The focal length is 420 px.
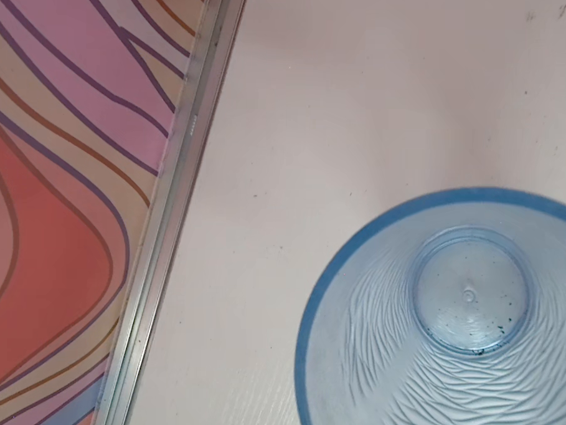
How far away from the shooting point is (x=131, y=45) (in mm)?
297

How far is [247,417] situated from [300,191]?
5.48 inches

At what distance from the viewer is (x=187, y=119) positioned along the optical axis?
0.334 metres

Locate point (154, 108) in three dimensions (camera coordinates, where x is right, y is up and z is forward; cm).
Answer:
(-9.2, 7.0, 33.1)

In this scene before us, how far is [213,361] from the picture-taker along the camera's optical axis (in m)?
0.274

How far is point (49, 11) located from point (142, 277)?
0.178 m

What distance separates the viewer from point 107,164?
1.021ft

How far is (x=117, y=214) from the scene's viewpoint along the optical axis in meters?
0.334

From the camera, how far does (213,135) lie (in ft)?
0.910

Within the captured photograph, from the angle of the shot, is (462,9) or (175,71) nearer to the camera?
(462,9)

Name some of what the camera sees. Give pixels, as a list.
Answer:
- clear blue tumbler (497, 382)

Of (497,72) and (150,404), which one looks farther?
(150,404)

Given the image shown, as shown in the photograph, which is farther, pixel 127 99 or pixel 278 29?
pixel 127 99

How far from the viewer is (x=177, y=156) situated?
0.337m

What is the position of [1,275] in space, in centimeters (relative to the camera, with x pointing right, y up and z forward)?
(-16.8, -3.7, 27.1)

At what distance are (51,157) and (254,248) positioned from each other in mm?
132

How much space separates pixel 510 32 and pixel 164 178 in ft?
0.846

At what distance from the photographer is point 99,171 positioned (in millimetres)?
308
